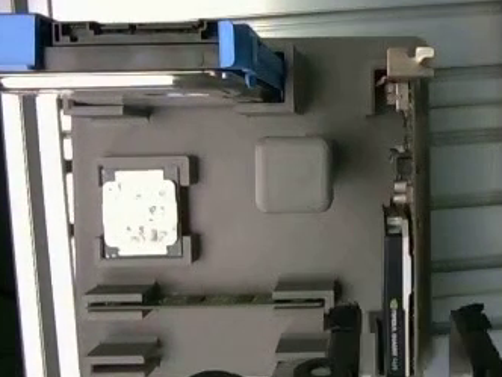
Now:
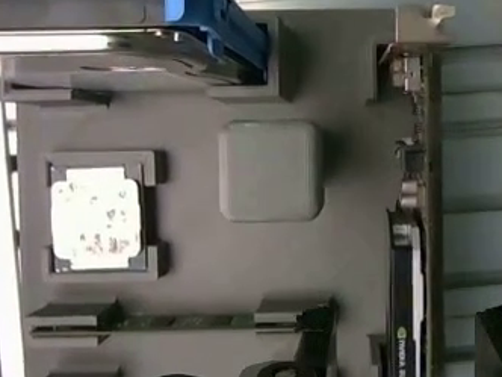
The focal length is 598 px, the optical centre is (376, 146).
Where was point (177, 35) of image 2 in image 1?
[225, 74]
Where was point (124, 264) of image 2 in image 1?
[163, 251]
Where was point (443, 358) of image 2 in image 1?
[430, 330]
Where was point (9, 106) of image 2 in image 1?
[65, 119]
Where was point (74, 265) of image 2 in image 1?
[121, 252]
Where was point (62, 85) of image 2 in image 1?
[116, 103]
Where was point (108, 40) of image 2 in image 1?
[173, 78]
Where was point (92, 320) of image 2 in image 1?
[138, 297]
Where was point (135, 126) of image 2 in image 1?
[171, 135]
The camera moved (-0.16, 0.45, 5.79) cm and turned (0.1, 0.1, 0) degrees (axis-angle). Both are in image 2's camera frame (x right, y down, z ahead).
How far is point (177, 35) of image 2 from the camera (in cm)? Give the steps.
Same point in image 1: (225, 74)
Lens distortion: small
Without the rotation = (225, 74) rotated by (-0.1, -0.1, 0) degrees = (224, 75)
Parallax in x = 224 - 177 = 47 px
Pixels from centre = 224 - 376 = -152 px
Depth = (focal length · move right - pixels from centre · move ahead) / parallax = (598 · (-0.16) - (-152) · 5.79) / 47 = (-95.68 - (-880.08)) / 47 = 784.4 / 47 = 16.7 cm
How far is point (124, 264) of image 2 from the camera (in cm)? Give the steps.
Same point in image 1: (163, 251)
Lens distortion: small
Without the rotation = (163, 251) rotated by (-0.1, -0.1, 0) degrees = (162, 252)
Parallax in x = 162 - 124 = 38 px
Pixels from centre = 162 - 376 = -214 px
Depth = (focal length · move right - pixels from centre · move ahead) / parallax = (598 · (-0.16) - (-214) · 5.79) / 38 = (-95.68 - (-1239.06)) / 38 = 1143.38 / 38 = 30.1 cm
